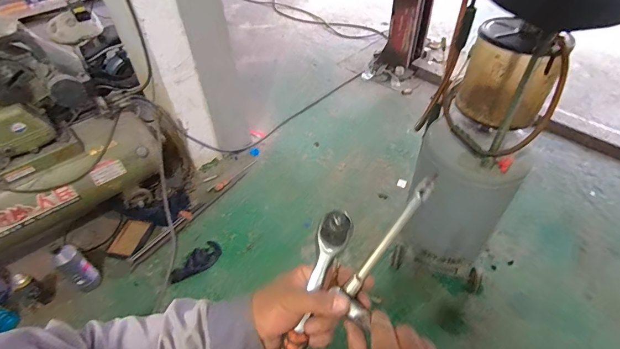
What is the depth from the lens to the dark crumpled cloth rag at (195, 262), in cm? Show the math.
Opposite edges: (169, 276), (221, 247)
Actual span across the view: about 29.2 cm
Apparent span = sqrt((221 - 169)^2 + (276 - 247)^2) = 60 px
Focal length: about 350 px
Depth = focal length * actual span / apparent span = 350 * 29.2 / 60 = 170.3 cm
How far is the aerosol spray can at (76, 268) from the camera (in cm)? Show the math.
Opposite edges: (56, 248), (96, 288)
Actual span across the view: about 24.8 cm
Apparent span = sqrt((96 - 56)^2 + (288 - 248)^2) = 57 px
Depth = focal length * actual span / apparent span = 350 * 24.8 / 57 = 152.3 cm
